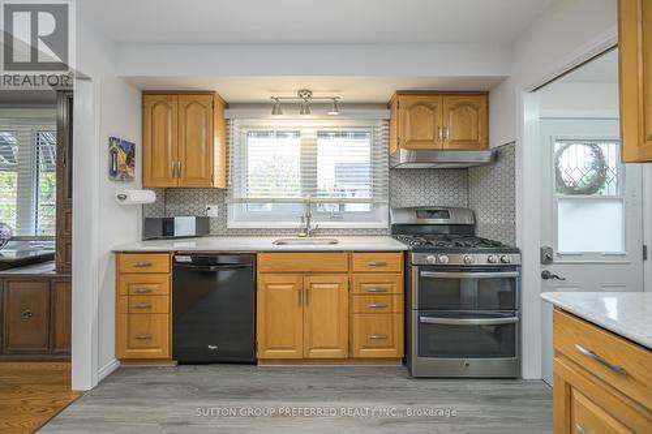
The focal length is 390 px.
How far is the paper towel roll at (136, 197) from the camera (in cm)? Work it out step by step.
Endpoints: (115, 197), (156, 196)
Actual size ≈ 31.3 cm
Size in pixels = sqrt((156 - 115)^2 + (197 - 196)^2) = 41 px
Distance from the camera = focal length * actual size / size in pixels = 390 * 31.3 / 41 = 297.7 cm
